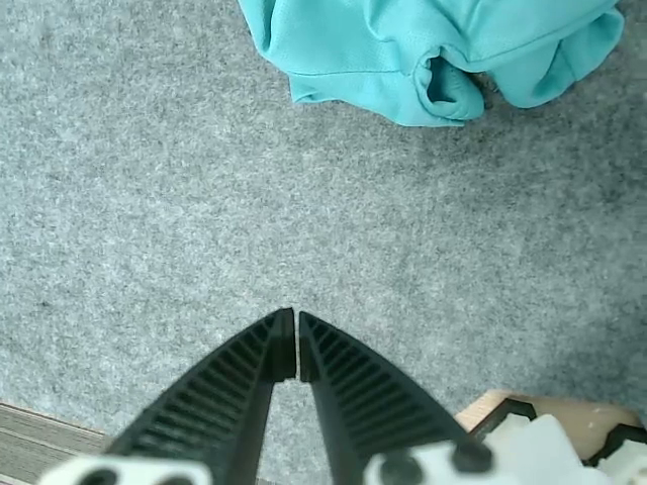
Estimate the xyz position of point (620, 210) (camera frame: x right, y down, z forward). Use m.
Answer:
(0.138, -0.015, 0.212)

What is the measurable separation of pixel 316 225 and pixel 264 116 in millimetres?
64

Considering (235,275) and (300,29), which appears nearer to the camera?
(300,29)

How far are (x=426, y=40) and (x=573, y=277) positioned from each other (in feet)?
0.431

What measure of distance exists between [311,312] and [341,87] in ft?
0.389

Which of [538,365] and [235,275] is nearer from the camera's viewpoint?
[538,365]

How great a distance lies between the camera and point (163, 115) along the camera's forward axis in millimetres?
253

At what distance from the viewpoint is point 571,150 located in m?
0.212

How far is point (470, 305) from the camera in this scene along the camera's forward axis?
0.231 metres

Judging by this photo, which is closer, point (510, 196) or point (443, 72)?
point (443, 72)

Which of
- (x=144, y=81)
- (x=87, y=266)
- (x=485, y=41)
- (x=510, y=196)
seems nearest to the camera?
(x=485, y=41)

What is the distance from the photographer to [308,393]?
0.260 meters

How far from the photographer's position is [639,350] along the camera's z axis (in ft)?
0.718

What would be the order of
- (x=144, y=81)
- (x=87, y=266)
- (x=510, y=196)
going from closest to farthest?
1. (x=510, y=196)
2. (x=144, y=81)
3. (x=87, y=266)

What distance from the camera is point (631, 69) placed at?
0.202 m

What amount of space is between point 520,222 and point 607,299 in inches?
2.15

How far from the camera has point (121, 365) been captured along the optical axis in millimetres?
284

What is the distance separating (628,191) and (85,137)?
28.5 centimetres

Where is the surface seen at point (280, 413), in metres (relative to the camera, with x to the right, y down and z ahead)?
(-0.024, 0.099, 0.266)

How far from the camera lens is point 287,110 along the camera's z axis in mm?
238

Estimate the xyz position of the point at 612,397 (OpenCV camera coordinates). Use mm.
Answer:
(142, 75, 224)

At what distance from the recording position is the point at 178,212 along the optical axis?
0.260 m

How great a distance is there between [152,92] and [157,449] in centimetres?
22.1
